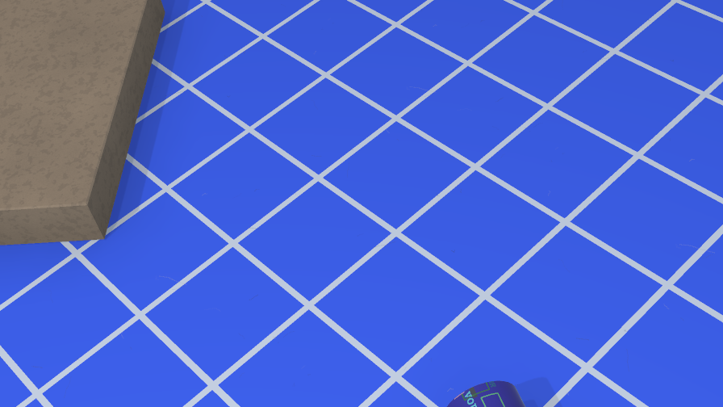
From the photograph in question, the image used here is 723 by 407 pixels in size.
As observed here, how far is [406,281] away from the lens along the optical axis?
47.3 centimetres

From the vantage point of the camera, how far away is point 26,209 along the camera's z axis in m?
0.50

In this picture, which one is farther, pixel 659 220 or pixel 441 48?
pixel 441 48

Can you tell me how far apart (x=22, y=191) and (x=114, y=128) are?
0.06 meters

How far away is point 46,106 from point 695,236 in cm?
35.1

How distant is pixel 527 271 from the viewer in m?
0.47

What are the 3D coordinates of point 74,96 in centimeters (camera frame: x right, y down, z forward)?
(-16.1, -6.0, 55.3)

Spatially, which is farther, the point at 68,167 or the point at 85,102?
the point at 85,102

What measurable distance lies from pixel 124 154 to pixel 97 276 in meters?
0.08

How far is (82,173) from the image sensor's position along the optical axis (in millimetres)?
510

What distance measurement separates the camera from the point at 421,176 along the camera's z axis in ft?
1.70

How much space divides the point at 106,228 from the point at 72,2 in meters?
0.17

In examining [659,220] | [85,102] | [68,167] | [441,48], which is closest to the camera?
[659,220]

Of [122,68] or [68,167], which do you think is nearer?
[68,167]

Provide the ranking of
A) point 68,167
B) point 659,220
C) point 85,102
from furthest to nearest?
point 85,102 > point 68,167 > point 659,220

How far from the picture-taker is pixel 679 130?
0.52 metres

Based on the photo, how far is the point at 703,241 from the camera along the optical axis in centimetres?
46.6

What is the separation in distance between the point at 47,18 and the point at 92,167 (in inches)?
5.72

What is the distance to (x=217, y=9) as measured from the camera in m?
0.64

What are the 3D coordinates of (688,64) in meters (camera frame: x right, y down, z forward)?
(0.182, -0.077, 0.548)

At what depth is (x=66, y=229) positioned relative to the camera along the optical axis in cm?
51.0

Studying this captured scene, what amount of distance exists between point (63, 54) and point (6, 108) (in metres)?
0.05

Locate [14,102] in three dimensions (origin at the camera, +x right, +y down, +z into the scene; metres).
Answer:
(-0.196, -0.057, 0.556)
